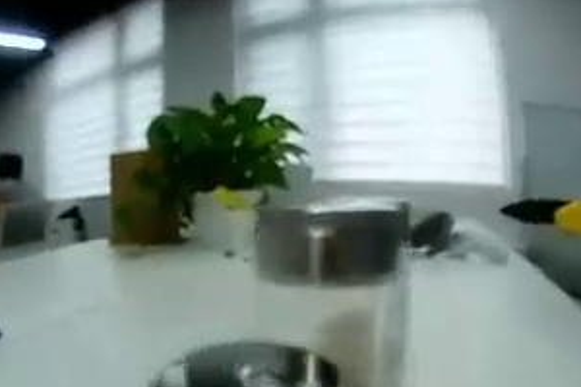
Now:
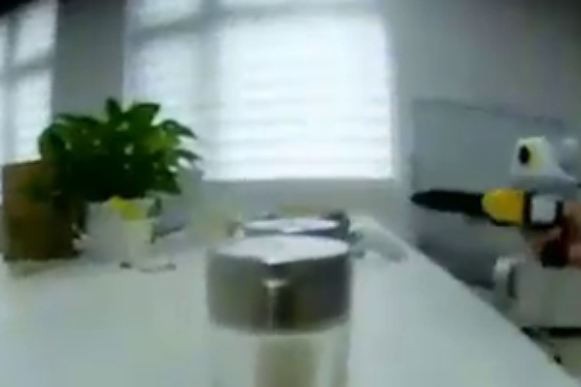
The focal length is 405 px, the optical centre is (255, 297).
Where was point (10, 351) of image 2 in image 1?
[101, 321]
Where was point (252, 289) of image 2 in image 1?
[297, 239]
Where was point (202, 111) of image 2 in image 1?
[313, 110]
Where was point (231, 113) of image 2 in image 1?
[342, 113]
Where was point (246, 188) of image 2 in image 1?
[357, 188]
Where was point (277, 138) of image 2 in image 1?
[389, 139]
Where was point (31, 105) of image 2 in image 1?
[143, 101]
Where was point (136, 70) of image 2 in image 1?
[246, 69]
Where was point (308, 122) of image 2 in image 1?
[419, 124]
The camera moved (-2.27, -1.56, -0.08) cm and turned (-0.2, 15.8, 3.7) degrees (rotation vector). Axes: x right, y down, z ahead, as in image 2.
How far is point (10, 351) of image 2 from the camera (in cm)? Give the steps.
Same point in image 1: (101, 321)
Lens distortion: too large to triangulate
Estimated depth ≈ 35.9 cm
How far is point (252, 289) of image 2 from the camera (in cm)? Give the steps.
Same point in image 1: (297, 239)
Lens distortion: small
Without the rotation = (297, 239) rotated by (0.2, -15.8, -3.7) degrees = (181, 238)
Disparity in x = 181 - 252 = -71 px
Pixels from centre = 181 - 255 = -74 px
Depth = (focal length * move right - pixels from centre * move ahead) / disparity = (405 * (-2.27) - (-74) * (-0.08)) / (-71) = (-919.35 - 5.92) / (-71) = -925.27 / (-71) = 13.0 cm
